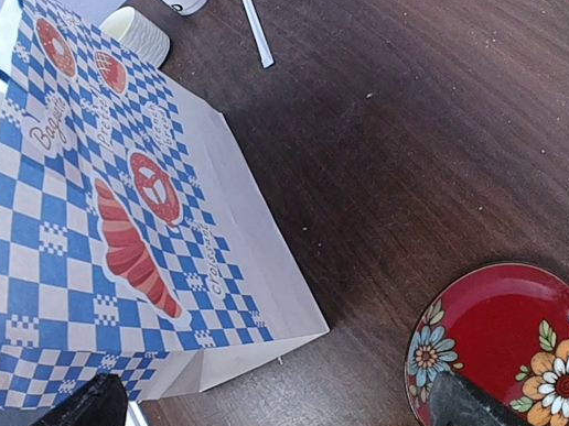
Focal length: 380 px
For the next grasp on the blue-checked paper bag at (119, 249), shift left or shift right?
left
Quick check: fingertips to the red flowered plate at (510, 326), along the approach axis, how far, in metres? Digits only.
0.120
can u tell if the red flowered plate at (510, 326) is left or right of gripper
right
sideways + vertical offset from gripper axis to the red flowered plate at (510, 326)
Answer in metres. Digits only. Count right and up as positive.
0.185, -0.099
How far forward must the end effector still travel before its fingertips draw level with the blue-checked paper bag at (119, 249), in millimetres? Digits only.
68
